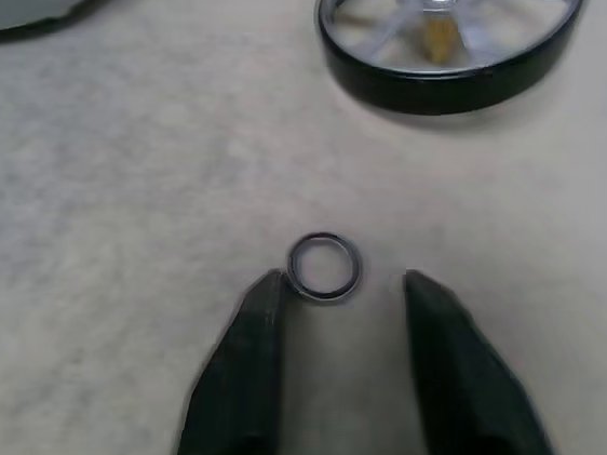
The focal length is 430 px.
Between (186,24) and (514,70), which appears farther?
(186,24)

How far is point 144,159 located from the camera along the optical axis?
0.410 feet

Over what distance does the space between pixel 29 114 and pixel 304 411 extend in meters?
0.119

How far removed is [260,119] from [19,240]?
0.247 feet

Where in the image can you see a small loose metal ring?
(324, 265)

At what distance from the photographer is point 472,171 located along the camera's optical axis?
0.404ft

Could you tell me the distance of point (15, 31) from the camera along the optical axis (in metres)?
0.144

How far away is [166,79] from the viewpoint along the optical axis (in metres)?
0.140

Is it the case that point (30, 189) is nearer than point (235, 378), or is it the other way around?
point (235, 378)

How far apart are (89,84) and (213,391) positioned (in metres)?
0.115

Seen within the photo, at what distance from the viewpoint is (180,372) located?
0.099m

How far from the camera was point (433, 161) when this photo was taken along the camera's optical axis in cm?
12.6

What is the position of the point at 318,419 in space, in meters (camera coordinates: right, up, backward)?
(0.003, -0.041, -0.091)

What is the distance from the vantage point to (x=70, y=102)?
13.3 cm

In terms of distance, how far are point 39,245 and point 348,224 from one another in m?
0.081

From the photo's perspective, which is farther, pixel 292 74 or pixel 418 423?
pixel 292 74

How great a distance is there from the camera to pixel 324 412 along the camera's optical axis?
0.091m

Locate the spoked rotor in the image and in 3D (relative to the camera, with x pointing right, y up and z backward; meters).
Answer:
(452, 23), at (0.043, 0.059, -0.124)

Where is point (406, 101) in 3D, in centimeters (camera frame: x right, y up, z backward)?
(2.8, 3.5, -11.8)
